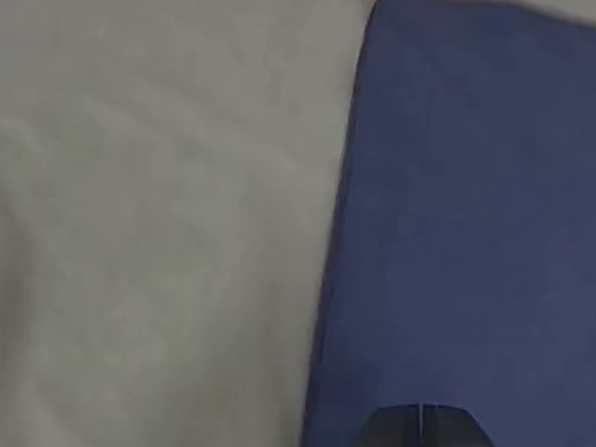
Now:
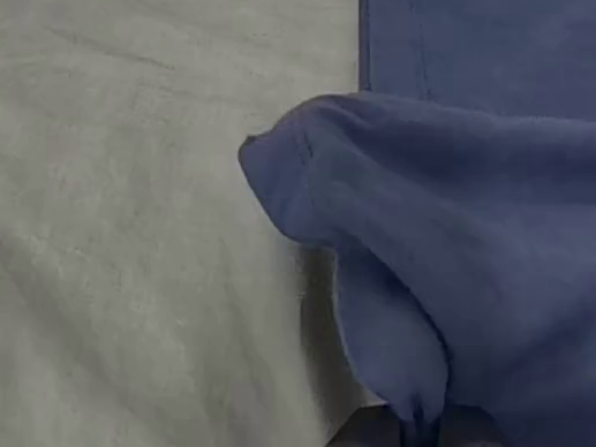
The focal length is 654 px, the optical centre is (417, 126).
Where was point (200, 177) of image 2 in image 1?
[195, 224]
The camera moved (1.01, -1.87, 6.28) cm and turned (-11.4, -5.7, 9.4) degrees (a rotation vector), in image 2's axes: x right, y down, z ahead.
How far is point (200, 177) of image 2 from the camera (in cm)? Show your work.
In image 1: (195, 224)
Lens distortion: too large to triangulate
Estimated depth ≈ 21.1 cm
